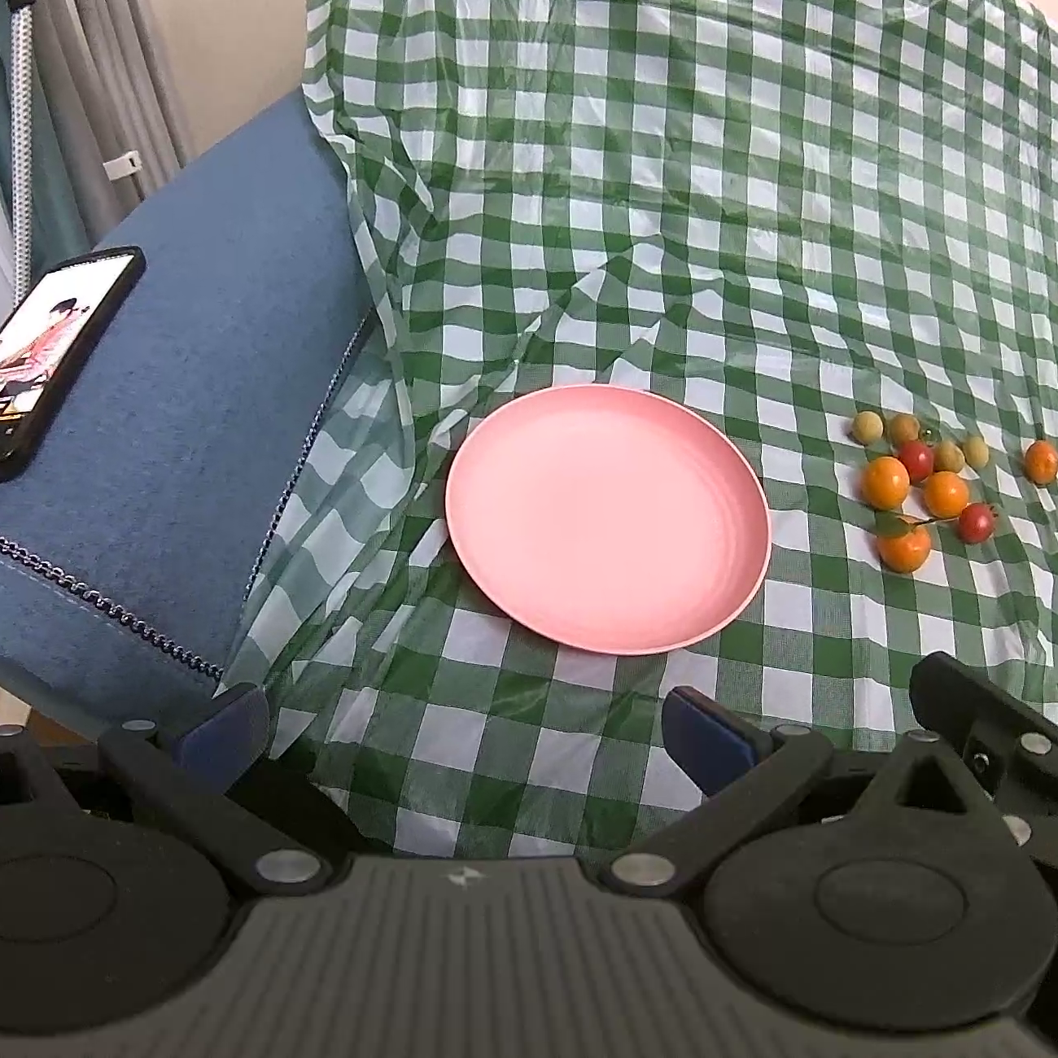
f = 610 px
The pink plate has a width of 20 cm.
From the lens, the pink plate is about 37 cm away.
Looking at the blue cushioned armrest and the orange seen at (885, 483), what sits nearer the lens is the blue cushioned armrest.
